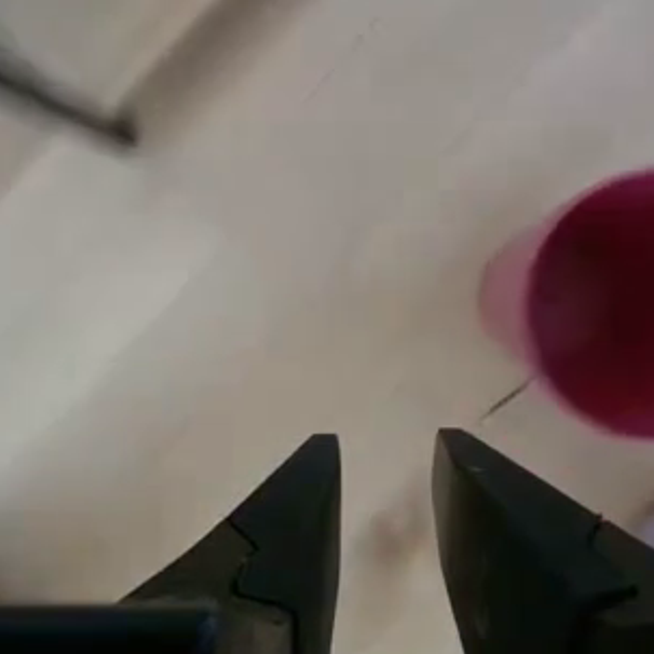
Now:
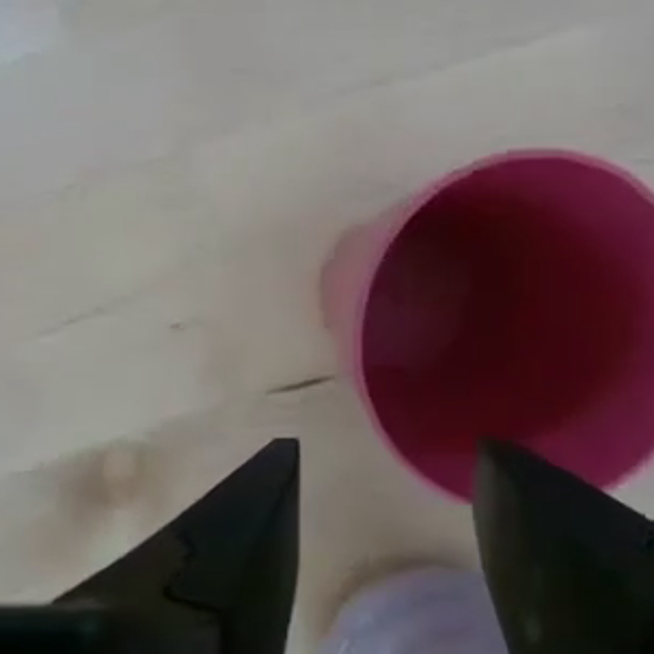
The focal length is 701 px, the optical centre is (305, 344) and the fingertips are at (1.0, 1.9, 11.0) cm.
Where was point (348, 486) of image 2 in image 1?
[577, 462]
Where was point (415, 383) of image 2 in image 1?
[592, 359]
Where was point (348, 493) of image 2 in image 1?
[580, 467]
